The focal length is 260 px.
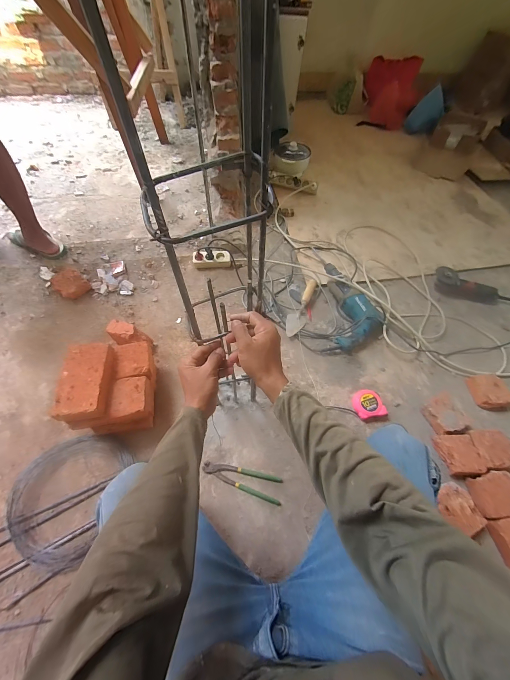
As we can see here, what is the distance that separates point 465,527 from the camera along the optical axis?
0.656 metres

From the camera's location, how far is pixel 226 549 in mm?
467

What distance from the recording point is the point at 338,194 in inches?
53.59

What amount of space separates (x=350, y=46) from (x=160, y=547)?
8.869 feet

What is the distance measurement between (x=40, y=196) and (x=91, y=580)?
1.644 m

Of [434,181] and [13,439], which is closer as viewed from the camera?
[13,439]

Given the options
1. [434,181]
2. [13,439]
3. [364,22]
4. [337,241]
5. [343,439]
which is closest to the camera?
[343,439]

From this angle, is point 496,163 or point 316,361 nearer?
point 316,361

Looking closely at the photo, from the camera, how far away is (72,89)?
187.2 cm

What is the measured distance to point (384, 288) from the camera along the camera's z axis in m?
1.040

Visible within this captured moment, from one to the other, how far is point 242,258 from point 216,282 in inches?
6.02

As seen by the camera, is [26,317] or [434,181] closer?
[26,317]

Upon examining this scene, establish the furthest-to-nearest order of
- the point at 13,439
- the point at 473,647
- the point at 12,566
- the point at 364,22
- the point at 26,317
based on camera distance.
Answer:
the point at 364,22 → the point at 26,317 → the point at 13,439 → the point at 12,566 → the point at 473,647

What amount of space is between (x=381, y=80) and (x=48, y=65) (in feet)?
7.226

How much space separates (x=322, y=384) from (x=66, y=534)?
0.804m

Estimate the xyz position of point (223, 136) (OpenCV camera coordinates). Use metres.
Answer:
(-0.113, -0.742, 0.959)

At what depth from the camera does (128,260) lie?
1.110m

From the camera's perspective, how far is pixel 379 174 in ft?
4.585

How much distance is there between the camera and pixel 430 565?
0.247 metres

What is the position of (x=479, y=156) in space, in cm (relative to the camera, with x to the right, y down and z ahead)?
(121.4, -99.1, 142.4)

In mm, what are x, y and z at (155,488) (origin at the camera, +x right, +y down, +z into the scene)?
(-127, 189, 335)

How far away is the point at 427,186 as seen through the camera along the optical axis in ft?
4.694

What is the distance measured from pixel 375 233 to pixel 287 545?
1.269 meters
